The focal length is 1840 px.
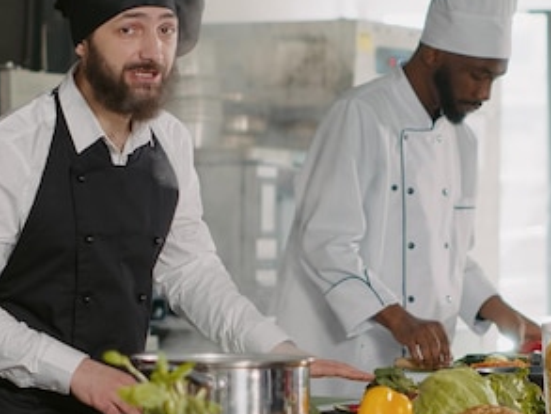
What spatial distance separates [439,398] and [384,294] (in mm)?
1480

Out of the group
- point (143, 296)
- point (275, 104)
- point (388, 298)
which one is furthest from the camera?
point (275, 104)

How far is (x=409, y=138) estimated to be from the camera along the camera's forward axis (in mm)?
4610

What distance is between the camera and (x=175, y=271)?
3643 millimetres

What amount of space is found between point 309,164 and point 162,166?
1185 mm

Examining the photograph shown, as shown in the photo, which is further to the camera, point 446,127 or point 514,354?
point 446,127

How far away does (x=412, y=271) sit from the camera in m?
4.63

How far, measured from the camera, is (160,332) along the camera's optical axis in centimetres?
664

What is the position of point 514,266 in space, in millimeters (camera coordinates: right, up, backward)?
(1624, -403, -12490)

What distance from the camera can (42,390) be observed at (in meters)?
3.32

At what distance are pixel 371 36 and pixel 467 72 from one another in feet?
10.2

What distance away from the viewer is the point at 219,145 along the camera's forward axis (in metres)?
7.59

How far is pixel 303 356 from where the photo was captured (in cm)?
269

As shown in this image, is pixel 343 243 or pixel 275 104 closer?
pixel 343 243

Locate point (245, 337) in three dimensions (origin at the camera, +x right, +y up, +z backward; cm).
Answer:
(-6, -25, -346)

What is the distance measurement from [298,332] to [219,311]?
1165mm

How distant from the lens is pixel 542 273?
1256cm

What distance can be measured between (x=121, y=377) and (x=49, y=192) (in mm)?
485

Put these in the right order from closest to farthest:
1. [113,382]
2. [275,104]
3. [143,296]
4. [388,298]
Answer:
[113,382] → [143,296] → [388,298] → [275,104]

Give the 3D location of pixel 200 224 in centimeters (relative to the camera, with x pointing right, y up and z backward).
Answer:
(-15, -4, -366)

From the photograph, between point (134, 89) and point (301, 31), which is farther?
point (301, 31)

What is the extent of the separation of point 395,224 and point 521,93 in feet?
26.6

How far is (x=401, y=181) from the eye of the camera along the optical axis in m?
4.61
